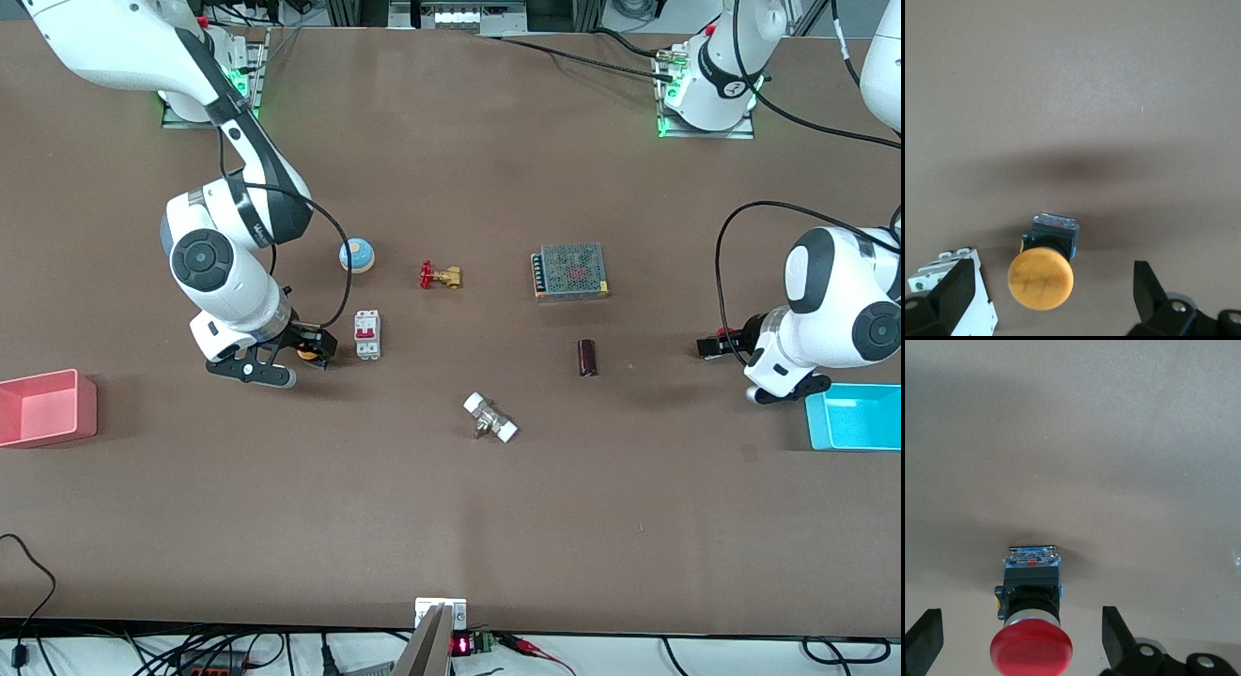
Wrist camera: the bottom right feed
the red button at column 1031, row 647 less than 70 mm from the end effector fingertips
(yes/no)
Yes
